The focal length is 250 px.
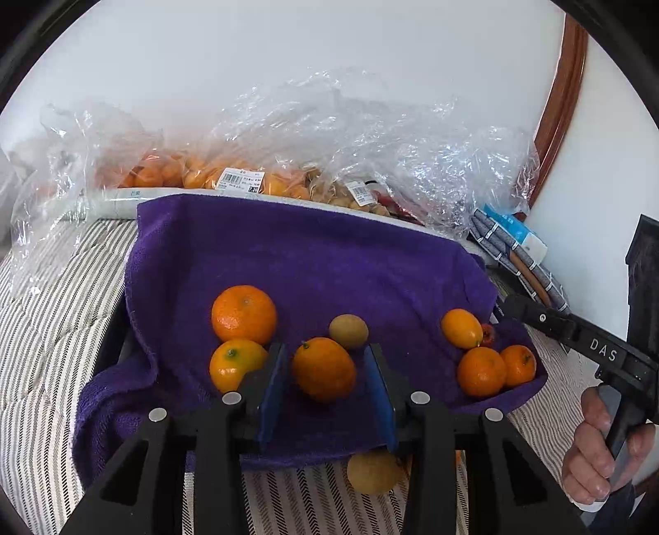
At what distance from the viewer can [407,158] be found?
0.33 meters

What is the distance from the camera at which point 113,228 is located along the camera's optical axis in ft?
0.65

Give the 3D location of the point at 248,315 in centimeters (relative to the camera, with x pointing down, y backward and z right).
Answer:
(1.7, -13.5, -4.2)

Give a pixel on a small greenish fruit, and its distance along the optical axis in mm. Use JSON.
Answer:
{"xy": [348, 331], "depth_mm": 159}

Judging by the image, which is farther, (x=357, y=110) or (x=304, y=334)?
(x=357, y=110)

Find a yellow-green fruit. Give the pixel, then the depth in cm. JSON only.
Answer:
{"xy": [372, 473], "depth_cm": 9.6}

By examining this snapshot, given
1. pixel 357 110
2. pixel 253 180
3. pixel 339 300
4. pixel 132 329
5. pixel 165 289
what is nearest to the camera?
pixel 132 329

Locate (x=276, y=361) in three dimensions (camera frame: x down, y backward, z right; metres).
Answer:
(0.032, -0.100, -0.020)

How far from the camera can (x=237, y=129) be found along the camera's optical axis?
28.5 centimetres

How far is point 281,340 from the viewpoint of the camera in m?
0.16

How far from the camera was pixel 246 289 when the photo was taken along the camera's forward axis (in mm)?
145

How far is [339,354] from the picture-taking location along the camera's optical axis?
0.12m

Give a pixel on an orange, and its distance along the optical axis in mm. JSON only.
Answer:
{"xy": [323, 368], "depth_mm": 116}

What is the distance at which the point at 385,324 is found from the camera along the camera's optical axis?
0.20 meters

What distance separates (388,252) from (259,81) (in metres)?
0.29

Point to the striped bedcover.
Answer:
(61, 329)

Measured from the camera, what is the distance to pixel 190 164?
27.4cm

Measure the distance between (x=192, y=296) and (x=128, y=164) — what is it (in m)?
0.19

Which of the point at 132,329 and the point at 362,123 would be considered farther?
the point at 362,123

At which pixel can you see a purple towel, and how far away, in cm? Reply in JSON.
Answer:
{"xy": [309, 255], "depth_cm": 23.3}

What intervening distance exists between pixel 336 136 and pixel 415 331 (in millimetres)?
283

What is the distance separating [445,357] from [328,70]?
392 mm
